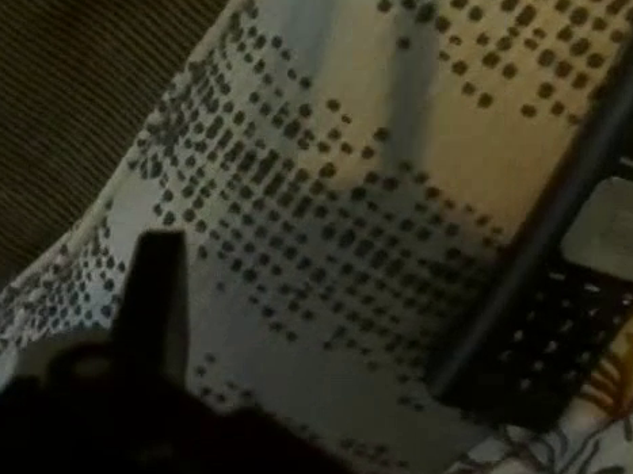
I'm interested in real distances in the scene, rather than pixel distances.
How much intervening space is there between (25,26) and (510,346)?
323 mm

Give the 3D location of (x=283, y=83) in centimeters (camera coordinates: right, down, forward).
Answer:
(-1.2, -5.6, 35.5)

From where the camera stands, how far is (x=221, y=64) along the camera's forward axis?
37.6 centimetres

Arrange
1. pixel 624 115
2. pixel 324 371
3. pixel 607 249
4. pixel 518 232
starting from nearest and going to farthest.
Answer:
1. pixel 624 115
2. pixel 607 249
3. pixel 518 232
4. pixel 324 371

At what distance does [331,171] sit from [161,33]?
8.26 inches

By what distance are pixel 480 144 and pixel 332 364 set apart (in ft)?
0.359

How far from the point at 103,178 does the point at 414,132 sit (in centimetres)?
27.6

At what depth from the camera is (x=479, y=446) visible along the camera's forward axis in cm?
41.4

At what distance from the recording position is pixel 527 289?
340 mm

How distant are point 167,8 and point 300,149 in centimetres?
20.1

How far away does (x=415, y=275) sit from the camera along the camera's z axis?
0.367 meters

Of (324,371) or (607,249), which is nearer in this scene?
(607,249)

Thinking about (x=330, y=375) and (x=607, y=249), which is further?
(x=330, y=375)

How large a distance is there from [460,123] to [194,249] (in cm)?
11.7

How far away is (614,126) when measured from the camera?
30.7 centimetres

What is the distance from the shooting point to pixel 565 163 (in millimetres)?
323

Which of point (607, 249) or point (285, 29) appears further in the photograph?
point (285, 29)

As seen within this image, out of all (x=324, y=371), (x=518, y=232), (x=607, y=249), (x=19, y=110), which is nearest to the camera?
(x=607, y=249)

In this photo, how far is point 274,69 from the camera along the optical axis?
35.7 centimetres

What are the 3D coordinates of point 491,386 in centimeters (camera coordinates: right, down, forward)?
(6.2, 5.3, 36.4)

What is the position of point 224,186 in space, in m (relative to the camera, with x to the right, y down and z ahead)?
(-0.035, -0.019, 0.373)

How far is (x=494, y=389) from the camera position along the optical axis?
0.364 meters

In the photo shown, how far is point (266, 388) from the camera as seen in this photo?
405 mm
